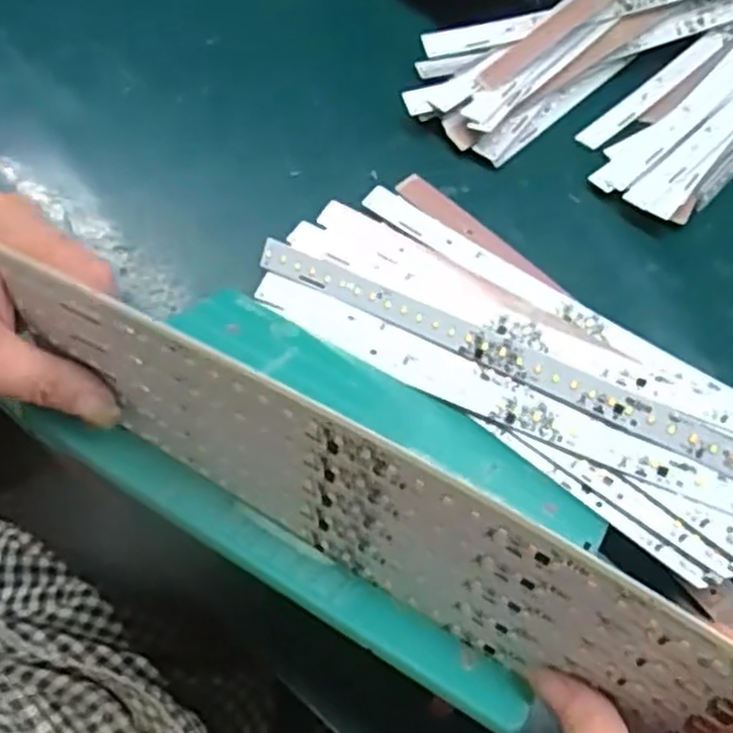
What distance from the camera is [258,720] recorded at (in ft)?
1.500

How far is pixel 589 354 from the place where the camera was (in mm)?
378

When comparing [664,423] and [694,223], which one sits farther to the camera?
[694,223]

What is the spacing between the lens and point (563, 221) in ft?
1.512

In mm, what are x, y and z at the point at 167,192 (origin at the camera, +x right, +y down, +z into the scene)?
(-129, -113, 505)

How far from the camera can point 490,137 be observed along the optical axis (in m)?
0.477

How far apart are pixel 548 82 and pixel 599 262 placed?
0.137 metres

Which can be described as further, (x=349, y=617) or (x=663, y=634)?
(x=349, y=617)

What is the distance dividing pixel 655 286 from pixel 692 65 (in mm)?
189

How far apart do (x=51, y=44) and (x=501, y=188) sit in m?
0.338

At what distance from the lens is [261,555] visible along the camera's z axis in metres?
0.297

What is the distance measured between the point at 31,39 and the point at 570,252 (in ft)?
1.341

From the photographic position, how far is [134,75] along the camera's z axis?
53.4cm

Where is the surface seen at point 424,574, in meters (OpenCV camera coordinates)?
(0.021, 0.075, 0.272)

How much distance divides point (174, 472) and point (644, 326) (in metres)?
0.264

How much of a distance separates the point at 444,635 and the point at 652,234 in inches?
11.07

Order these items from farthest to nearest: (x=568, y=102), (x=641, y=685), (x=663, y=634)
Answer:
(x=568, y=102), (x=641, y=685), (x=663, y=634)

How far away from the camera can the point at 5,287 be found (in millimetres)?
290

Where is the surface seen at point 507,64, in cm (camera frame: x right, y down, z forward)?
(9.1, -19.4, 48.8)

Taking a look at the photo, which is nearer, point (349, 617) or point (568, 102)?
point (349, 617)

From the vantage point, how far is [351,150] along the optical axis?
494 millimetres

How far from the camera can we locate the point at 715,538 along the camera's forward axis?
1.069ft

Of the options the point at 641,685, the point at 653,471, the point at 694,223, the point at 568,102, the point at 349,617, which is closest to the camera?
the point at 641,685
